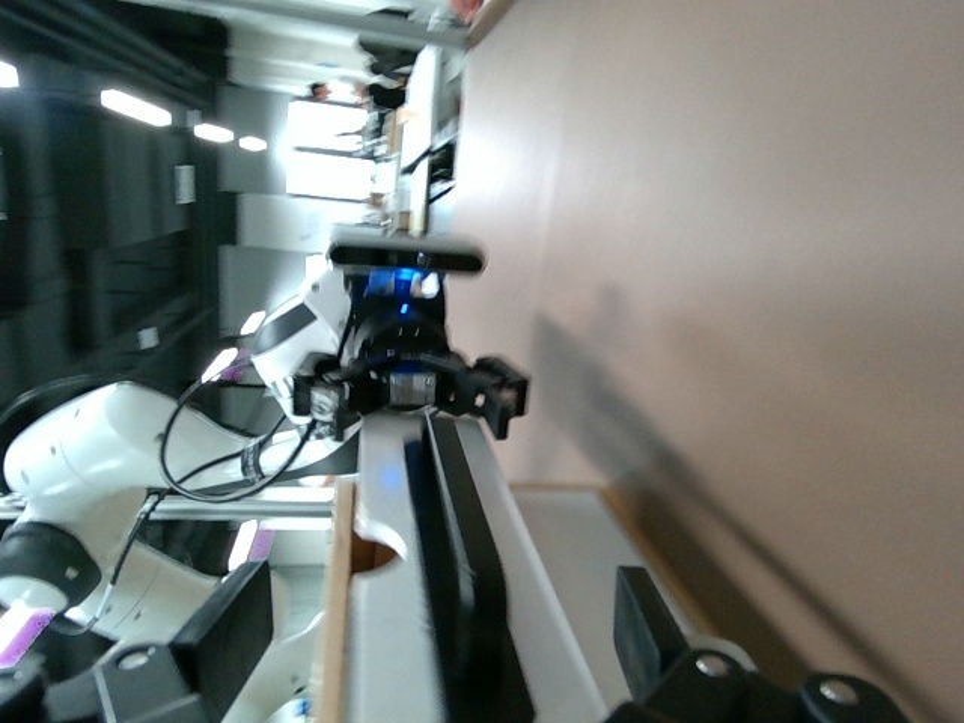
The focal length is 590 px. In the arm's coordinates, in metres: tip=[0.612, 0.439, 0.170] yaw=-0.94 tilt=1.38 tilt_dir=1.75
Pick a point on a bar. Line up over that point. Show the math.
Bar: at (460, 595)
Spot straight below the gripper: (936, 563)
Gap right in the picture ≈ -0.023 m
Gap up in the picture ≈ -0.006 m
Picture right, in the arm's axes = (cos(yaw), sin(yaw)) = (cos(-0.94), sin(-0.94)) = (0.590, -0.808)
Picture up, in the arm's axes = (-sin(yaw), cos(yaw)) = (0.808, 0.590)
Move = gap right · picture right + gap up · picture up = -0.023 · (0.590, -0.808) + (-0.006) · (0.808, 0.590) = (-0.018, 0.015) m
Goal = tip + move = (0.612, 0.439) + (-0.018, 0.015) = (0.594, 0.454) m
Distance to move = √((-0.018)² + 0.015²) = 0.023 m
Lined up already (within 0.02 m)? 0.023 ≥ 0.02, so no
